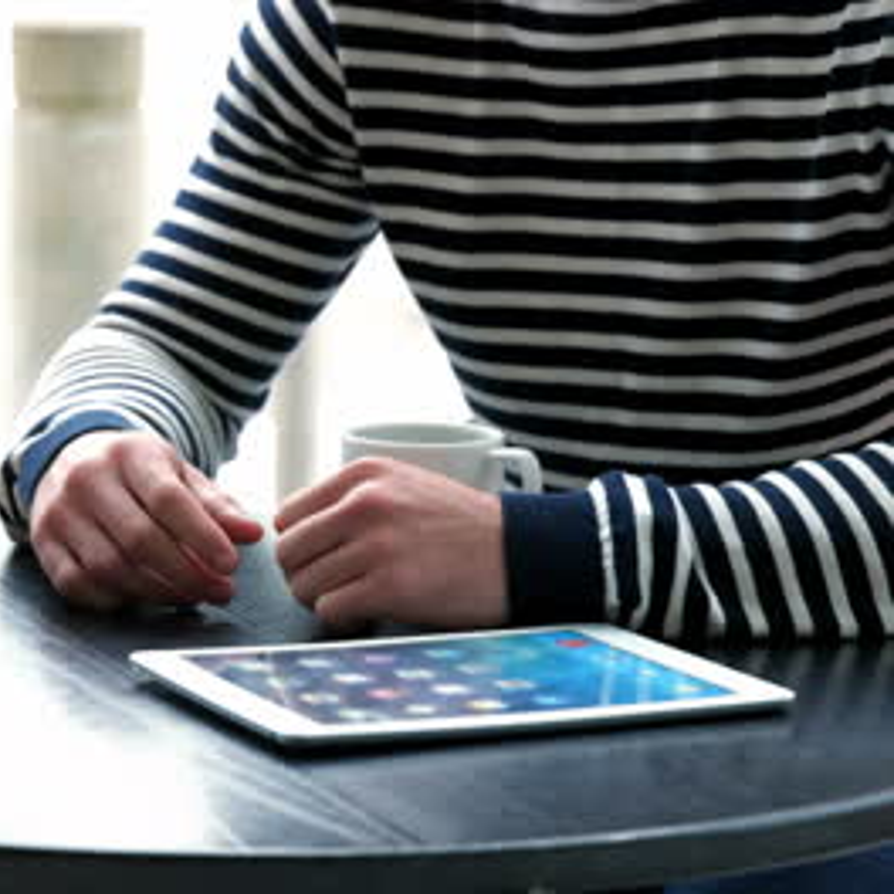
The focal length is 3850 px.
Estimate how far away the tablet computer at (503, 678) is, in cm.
164.6
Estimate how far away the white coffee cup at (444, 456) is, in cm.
184.0
